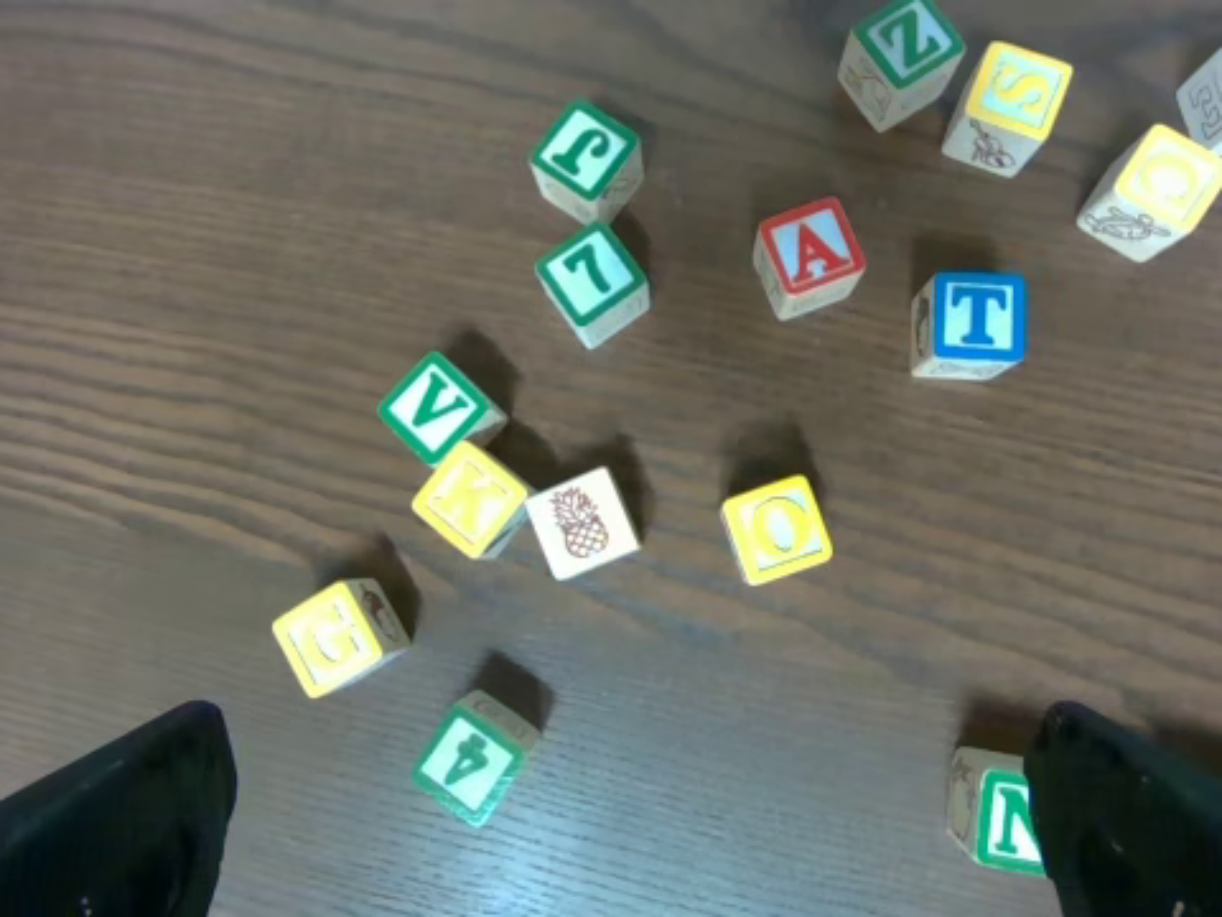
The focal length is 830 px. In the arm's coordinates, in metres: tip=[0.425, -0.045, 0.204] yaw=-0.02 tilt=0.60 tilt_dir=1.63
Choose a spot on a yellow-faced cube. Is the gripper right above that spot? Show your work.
Yellow-faced cube: at (772, 518)
Where the gripper would land: (647, 635)
Gap right in the picture ≈ 0.041 m
Gap up in the picture ≈ 0.041 m
Picture right, in the arm's axes = (cos(yaw), sin(yaw)) = (cos(-0.02), sin(-0.02)) = (1.000, -0.020)
Picture up, in the arm's axes = (-sin(yaw), cos(yaw)) = (0.020, 1.000)
Move = gap right · picture right + gap up · picture up = 0.041 · (1.000, -0.020) + 0.041 · (0.020, 1.000) = (0.042, 0.040) m
New position = tip + move = (0.425, -0.045) + (0.042, 0.040) = (0.467, -0.005) m
Length of the move = √(0.042² + 0.040²) = 0.058 m
Lined up (within 0.02 m)? 0.058 ≥ 0.02, so no
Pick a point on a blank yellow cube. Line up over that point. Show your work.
Blank yellow cube: at (342, 635)
Where the gripper would land: (647, 635)
Gap right in the picture ≈ -0.103 m
Gap up in the picture ≈ 0.001 m
Picture right, in the arm's axes = (cos(yaw), sin(yaw)) = (cos(-0.02), sin(-0.02)) = (1.000, -0.020)
Picture up, in the arm's axes = (-sin(yaw), cos(yaw)) = (0.020, 1.000)
Move = gap right · picture right + gap up · picture up = -0.103 · (1.000, -0.020) + 0.001 · (0.020, 1.000) = (-0.103, 0.003) m
New position = tip + move = (0.425, -0.045) + (-0.103, 0.003) = (0.322, -0.042) m
Length of the move = √((-0.103)² + 0.003²) = 0.103 m
Lined up to begin with (within 0.02 m)? 0.103 ≥ 0.02, so no
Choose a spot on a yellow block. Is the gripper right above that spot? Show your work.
Yellow block: at (1019, 77)
Where the gripper would land: (647, 635)
Gap right in the picture ≈ 0.129 m
Gap up in the picture ≈ 0.195 m
Picture right, in the arm's axes = (cos(yaw), sin(yaw)) = (cos(-0.02), sin(-0.02)) = (1.000, -0.020)
Picture up, in the arm's axes = (-sin(yaw), cos(yaw)) = (0.020, 1.000)
Move = gap right · picture right + gap up · picture up = 0.129 · (1.000, -0.020) + 0.195 · (0.020, 1.000) = (0.133, 0.192) m
New position = tip + move = (0.425, -0.045) + (0.133, 0.192) = (0.558, 0.147) m
Length of the move = √(0.133² + 0.192²) = 0.234 m
Lined up (within 0.02 m)? 0.234 ≥ 0.02, so no
